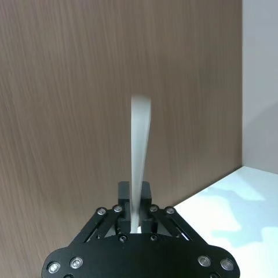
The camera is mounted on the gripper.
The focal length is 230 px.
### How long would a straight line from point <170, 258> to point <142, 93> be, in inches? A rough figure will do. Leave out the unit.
14

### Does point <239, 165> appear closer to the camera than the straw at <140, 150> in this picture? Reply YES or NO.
NO.

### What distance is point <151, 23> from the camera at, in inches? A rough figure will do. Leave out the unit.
17

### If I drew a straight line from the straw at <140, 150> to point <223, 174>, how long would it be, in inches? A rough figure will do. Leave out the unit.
23

